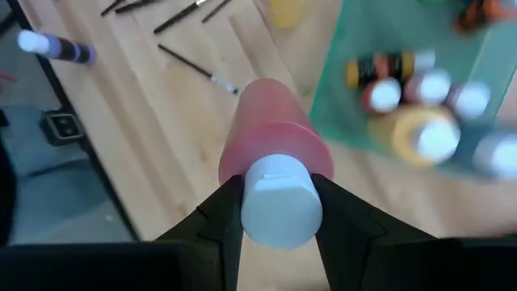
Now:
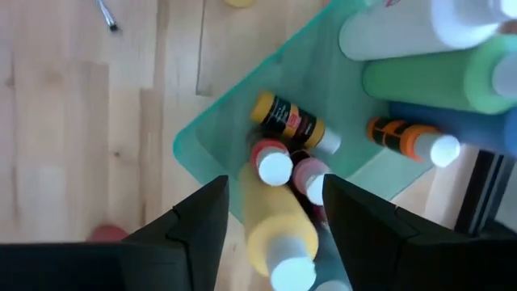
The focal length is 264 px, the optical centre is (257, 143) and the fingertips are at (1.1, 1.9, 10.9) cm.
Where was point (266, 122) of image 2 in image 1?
[361, 80]
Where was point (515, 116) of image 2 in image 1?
out of view
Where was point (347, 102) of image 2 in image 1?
[419, 23]
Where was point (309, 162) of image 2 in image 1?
[412, 80]
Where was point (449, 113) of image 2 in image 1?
out of view
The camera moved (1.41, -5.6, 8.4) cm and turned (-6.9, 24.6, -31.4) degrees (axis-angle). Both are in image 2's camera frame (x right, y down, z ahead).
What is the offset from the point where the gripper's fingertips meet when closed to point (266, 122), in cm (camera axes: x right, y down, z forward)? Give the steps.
In image 1: (361, 80)
Lens distortion: small
Corrected for the turn = (361, 80) rotated by (6.9, -24.6, 31.4) degrees = (273, 85)
Shift in y = 85 - 122 = -37 px
Pixels from centre = 85 - 143 = -58 px
Depth = (focal length * move down - pixels from centre * move ahead) / shift = (264 * (-5.6) - (-58) * 8.4) / (-37) = (-1478.4 - (-487.2)) / (-37) = -991.2 / (-37) = 26.8 cm
Right of the camera = (x - centre x) * depth / focal length = (266 - 257) * 26.8 / 264 = 0.9 cm
Down from the camera = (y - centre y) * depth / focal length = (122 - 143) * 26.8 / 264 = -2.1 cm
Offset = (right, down, depth) - fingertips = (0.9, -2.1, 26.8) - (1.1, 1.9, 10.9) = (-0.2, -4.0, 15.9) cm
If I closed now, would that point be between the fingertips? no
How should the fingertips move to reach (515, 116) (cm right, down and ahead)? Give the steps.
In image 1: out of view, so can't triangulate
Estimated depth: about 17.3 cm
Right of the camera: about 17.2 cm
Down from the camera: about -1.8 cm
Offset = (right, down, depth) - fingertips = (17.2, -1.8, 17.3) - (1.1, 1.9, 10.9) = (16.1, -3.7, 6.4) cm
If I closed now, would that point be between the fingertips? no
